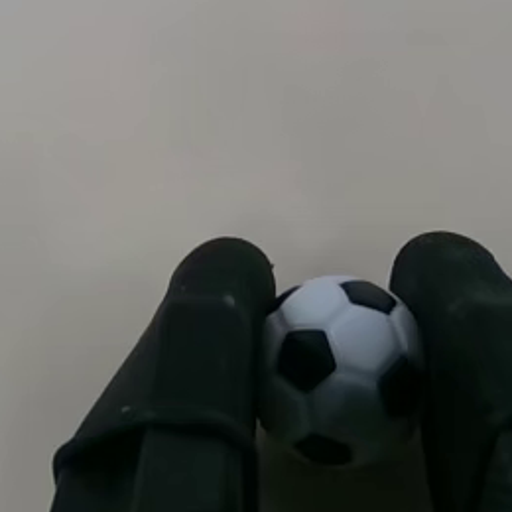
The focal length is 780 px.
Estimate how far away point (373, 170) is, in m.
0.128
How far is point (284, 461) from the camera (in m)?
0.091
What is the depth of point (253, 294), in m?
0.084
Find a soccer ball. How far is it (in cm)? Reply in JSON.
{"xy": [339, 367], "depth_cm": 8.0}
